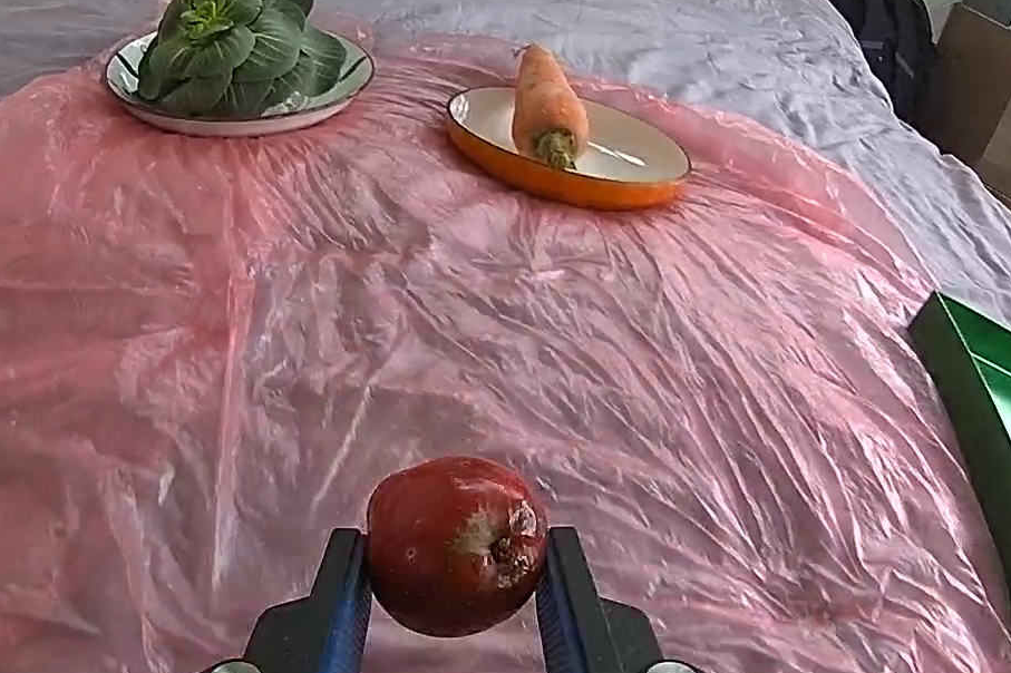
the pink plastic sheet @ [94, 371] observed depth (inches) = 9
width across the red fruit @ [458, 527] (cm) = 3
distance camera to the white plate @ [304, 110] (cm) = 39
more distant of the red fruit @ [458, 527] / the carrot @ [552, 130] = carrot
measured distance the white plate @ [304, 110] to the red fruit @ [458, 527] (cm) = 36
